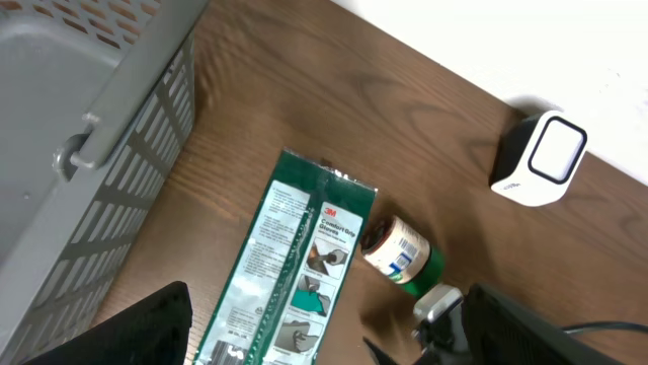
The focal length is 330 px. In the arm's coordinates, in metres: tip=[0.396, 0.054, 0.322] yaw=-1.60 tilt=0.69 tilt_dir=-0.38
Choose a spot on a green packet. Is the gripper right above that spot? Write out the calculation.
Green packet: pixel (279, 295)
Where the gripper would land: (253, 258)
Gap right in the image ≈ 0.033 m
Gap up in the image ≈ -0.043 m
Image right, in the arm's axes = (cos(yaw), sin(yaw)) = (cos(-1.60), sin(-1.60)) = (-0.029, -1.000)
Image up, in the arm's axes = (-sin(yaw), cos(yaw)) = (1.000, -0.029)
Move = gap right × image right + gap up × image up = 0.033 × (-0.029, -1.000) + (-0.043) × (1.000, -0.029) = (-0.044, -0.032) m
Goal = tip + move = (0.396, 0.054) + (-0.044, -0.032) = (0.352, 0.022) m
Length of the move = √((-0.044)² + (-0.032)²) = 0.054 m
Lined up (within 0.02 m)? 0.054 ≥ 0.02, so no
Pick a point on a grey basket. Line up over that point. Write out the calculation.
Grey basket: pixel (97, 110)
Where the gripper would land: (253, 258)
Gap right in the image ≈ -0.084 m
Gap up in the image ≈ 0.071 m
Image right, in the arm's axes = (cos(yaw), sin(yaw)) = (cos(-1.60), sin(-1.60)) = (-0.029, -1.000)
Image up, in the arm's axes = (-sin(yaw), cos(yaw)) = (1.000, -0.029)
Move = gap right × image right + gap up × image up = -0.084 × (-0.029, -1.000) + 0.071 × (1.000, -0.029) = (0.073, 0.082) m
Goal = tip + move = (0.396, 0.054) + (0.073, 0.082) = (0.469, 0.136) m
Length of the move = √(0.073² + 0.082²) = 0.110 m
Lined up to begin with (within 0.02 m)? 0.110 ≥ 0.02, so no
